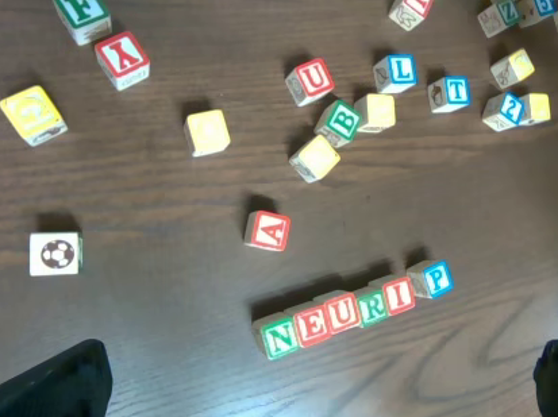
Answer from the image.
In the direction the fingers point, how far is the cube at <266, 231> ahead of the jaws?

26 cm.

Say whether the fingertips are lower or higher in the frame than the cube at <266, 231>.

Lower.

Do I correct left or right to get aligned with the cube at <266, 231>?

Left.

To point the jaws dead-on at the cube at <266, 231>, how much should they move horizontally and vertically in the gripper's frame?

4 cm left; 11 cm down.

